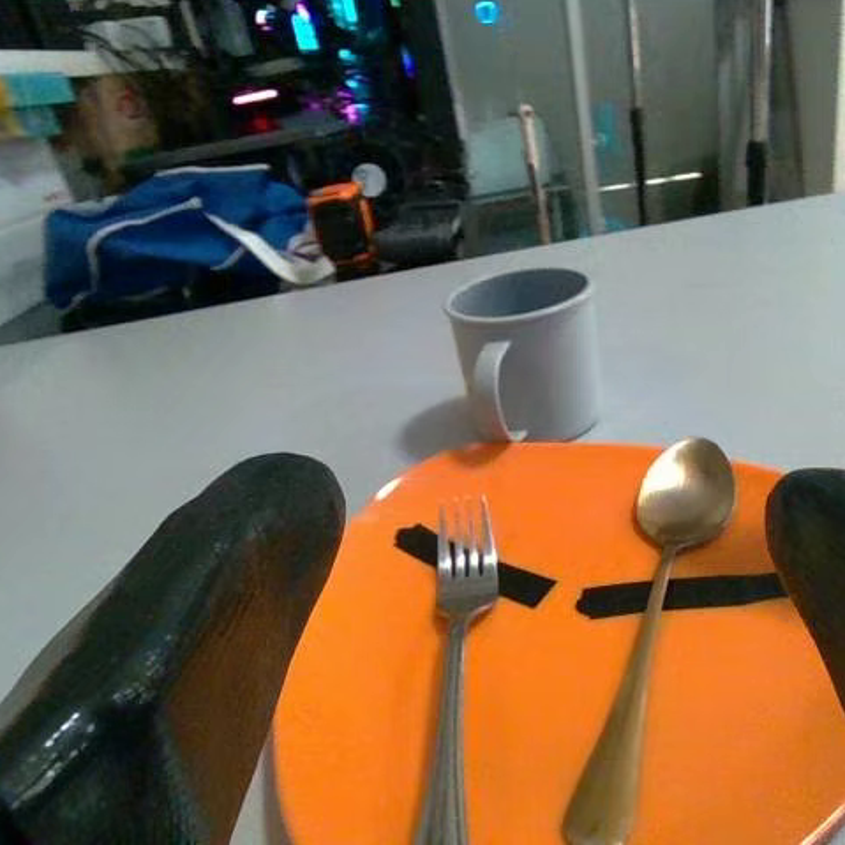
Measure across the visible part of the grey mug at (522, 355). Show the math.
Physical size ≈ 7.5 cm
Endpoints: (459, 360), (594, 351)
Apparent size = √((594 - 459)² + (360 - 351)²) = 135 px
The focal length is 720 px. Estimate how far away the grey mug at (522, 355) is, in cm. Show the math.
Distance = focal length · physical size / apparent size = 720 · 7.5 / 135 = 40.0 cm
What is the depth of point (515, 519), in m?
0.33
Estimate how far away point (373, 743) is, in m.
0.24
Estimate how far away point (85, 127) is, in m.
1.08
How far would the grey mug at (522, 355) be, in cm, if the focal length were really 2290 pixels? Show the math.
Distance = focal length · physical size / apparent size = 2290 · 7.5 / 135 = 127.2 cm
